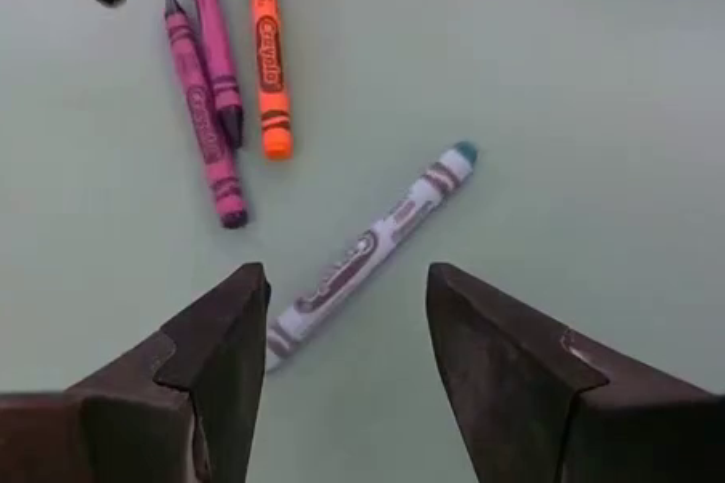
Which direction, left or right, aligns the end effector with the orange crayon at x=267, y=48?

Left.

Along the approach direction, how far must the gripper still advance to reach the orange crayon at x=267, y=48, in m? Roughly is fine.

0.07 meters.

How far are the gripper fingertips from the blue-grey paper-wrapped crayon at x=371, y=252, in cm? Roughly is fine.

3 centimeters.

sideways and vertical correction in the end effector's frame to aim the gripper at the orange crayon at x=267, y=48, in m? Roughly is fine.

Left 0.02 meters and up 0.04 meters.

